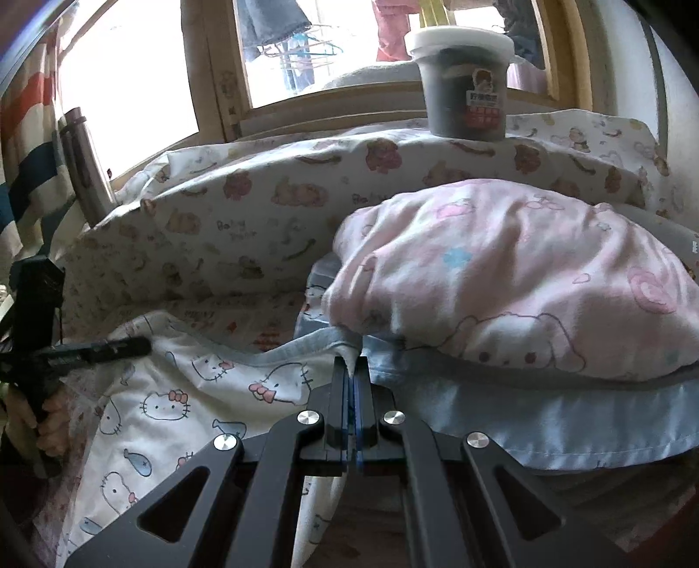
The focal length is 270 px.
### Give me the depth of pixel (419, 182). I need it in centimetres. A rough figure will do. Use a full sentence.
Along the camera's viewing axis, pixel (419, 182) is 20 centimeters out.

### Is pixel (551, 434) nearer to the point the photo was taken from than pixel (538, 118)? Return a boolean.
true

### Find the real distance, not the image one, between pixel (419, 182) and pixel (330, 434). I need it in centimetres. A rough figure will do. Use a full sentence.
Taking depth into account, pixel (419, 182) and pixel (330, 434) are 20 centimeters apart.

